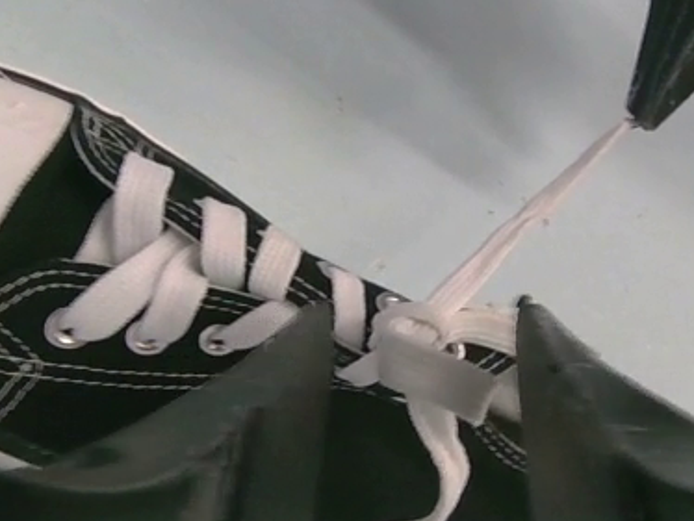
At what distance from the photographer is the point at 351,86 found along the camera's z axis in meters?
0.26

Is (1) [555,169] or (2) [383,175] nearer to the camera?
(2) [383,175]

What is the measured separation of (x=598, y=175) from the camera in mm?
314

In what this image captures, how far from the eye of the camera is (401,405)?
0.628ft

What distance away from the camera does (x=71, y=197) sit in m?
0.17

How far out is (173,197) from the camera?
16.9cm

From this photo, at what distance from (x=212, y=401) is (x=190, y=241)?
78mm

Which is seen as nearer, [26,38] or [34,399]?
[34,399]

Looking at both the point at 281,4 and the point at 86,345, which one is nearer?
the point at 86,345

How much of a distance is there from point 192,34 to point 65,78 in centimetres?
4.3

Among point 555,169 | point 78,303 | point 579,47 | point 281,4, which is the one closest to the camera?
point 78,303

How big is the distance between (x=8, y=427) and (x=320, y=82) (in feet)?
0.49

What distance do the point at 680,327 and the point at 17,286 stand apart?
272mm

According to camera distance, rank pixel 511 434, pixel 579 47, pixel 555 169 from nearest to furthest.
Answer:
pixel 511 434 < pixel 555 169 < pixel 579 47

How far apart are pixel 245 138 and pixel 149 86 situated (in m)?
0.03

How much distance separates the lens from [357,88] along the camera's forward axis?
265 millimetres

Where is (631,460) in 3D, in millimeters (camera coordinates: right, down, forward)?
(29, 21, 72)

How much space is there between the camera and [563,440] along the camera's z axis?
101 millimetres

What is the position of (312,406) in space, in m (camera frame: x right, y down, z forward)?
(-0.006, 0.026, 0.130)

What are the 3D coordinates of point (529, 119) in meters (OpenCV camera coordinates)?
(0.078, -0.060, 0.302)

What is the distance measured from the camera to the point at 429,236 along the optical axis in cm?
26.6

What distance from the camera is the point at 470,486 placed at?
0.669 feet

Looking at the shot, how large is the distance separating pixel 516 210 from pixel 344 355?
14.0 centimetres
